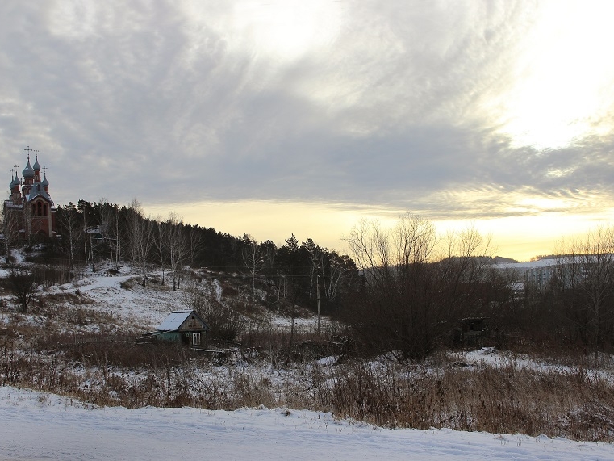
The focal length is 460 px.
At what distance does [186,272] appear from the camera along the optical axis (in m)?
58.8

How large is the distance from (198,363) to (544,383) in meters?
13.3

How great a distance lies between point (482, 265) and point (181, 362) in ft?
104

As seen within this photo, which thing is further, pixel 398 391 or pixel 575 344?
pixel 575 344

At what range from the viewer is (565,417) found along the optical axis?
829 centimetres

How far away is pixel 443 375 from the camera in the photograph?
13906 mm

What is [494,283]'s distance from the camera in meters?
36.6

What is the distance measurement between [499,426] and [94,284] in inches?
1703

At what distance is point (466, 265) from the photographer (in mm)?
28669

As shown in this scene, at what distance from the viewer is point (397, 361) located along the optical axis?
744 inches

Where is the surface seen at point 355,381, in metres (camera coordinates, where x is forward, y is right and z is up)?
(10.76, 1.13, -3.52)

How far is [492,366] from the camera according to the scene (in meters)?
16.0

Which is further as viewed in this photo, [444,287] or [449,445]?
[444,287]

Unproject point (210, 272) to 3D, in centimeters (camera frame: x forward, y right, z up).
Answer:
(6354, -1322, -580)

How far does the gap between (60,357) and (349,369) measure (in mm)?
11803

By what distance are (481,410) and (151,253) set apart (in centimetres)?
6268

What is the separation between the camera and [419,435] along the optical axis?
594 centimetres

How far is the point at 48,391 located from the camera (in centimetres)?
867

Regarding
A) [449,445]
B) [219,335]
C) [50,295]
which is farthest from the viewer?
[50,295]

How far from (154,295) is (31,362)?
33327 mm

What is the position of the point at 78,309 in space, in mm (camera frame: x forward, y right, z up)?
(33087, -16406, -5694)

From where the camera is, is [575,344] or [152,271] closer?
[575,344]

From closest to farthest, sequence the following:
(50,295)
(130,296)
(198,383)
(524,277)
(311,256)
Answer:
(198,383)
(50,295)
(130,296)
(524,277)
(311,256)
